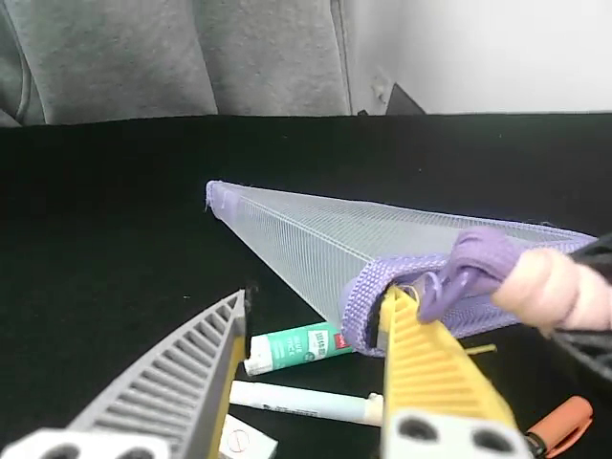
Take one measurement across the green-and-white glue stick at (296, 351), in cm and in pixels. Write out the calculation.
True size ≈ 2.0 cm
Edges: (291, 329), (299, 364)
Size in pixels = sqrt((299 - 291)^2 + (364 - 329)^2) = 36 px
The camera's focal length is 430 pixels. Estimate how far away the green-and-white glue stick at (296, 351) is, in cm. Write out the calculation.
Depth = focal length * true size / size in pixels = 430 * 2.0 / 36 = 23.9 cm
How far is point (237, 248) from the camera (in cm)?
32.4
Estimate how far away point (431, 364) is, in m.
0.095
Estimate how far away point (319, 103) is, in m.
0.551
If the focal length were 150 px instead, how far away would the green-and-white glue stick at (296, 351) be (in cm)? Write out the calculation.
Depth = focal length * true size / size in pixels = 150 * 2.0 / 36 = 8.3 cm
